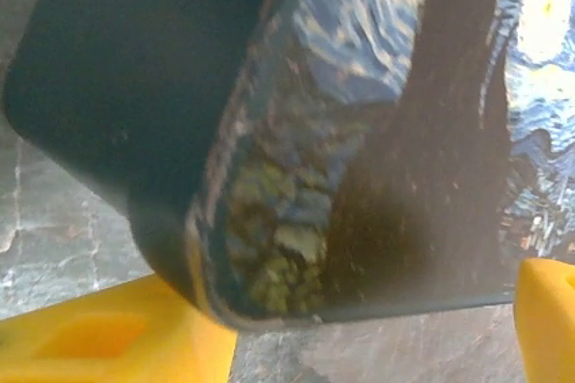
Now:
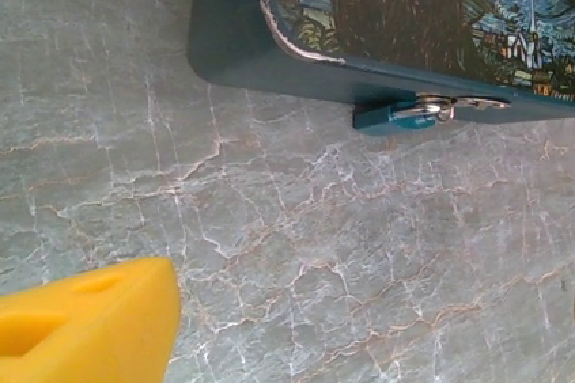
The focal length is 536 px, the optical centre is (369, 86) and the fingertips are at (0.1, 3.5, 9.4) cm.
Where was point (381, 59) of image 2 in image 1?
[378, 299]
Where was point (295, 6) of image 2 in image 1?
[264, 225]
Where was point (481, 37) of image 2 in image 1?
[509, 226]
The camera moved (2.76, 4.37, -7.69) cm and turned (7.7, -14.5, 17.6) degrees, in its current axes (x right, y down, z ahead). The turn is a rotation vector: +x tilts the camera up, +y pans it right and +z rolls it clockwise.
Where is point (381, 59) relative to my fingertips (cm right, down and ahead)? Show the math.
Same point in image 1: (378, 299)
Lens distortion: small
Corrected for the turn = (378, 299) rotated by (-7.7, 14.5, -17.6) degrees = (606, 365)
Disparity in y = 365 - 59 = 306 px
Pixels from centre = 365 - 86 = 279 px
Depth = (focal length * move down - pixels from centre * move ahead) / disparity = (536 * 4.37 - 279 * (-7.69)) / 306 = (2342.32 - (-2145.51)) / 306 = 4487.83 / 306 = 14.7 cm
Right of the camera = (x - centre x) * depth / focal length = (381 - 369) * 14.7 / 536 = 0.3 cm
Down from the camera = (y - centre y) * depth / focal length = (59 - 86) * 14.7 / 536 = -0.7 cm
From the fingertips = (right, down, depth) - fingertips = (0.3, -0.7, 14.7) - (0.1, 3.5, 9.4) = (0.2, -4.2, 5.3) cm
Is that point where the fingertips would close? no
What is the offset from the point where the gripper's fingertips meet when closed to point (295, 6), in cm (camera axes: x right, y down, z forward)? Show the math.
Same point in image 1: (264, 225)
Lens distortion: small
Corrected for the turn = (264, 225) rotated by (-7.7, 14.5, -17.6) degrees = (457, 309)
Disparity in y = 309 - 6 = 303 px
Pixels from centre = 309 - 86 = 223 px
Depth = (focal length * move down - pixels from centre * move ahead) / disparity = (536 * 4.37 - 223 * (-7.69)) / 303 = (2342.32 - (-1714.87)) / 303 = 4057.19 / 303 = 13.4 cm
Right of the camera = (x - centre x) * depth / focal length = (295 - 369) * 13.4 / 536 = -1.9 cm
Down from the camera = (y - centre y) * depth / focal length = (6 - 86) * 13.4 / 536 = -2.0 cm
From the fingertips = (right, down, depth) - fingertips = (-1.9, -2.0, 13.4) - (0.1, 3.5, 9.4) = (-2.0, -5.5, 4.0) cm
Is that point where the fingertips would close? no
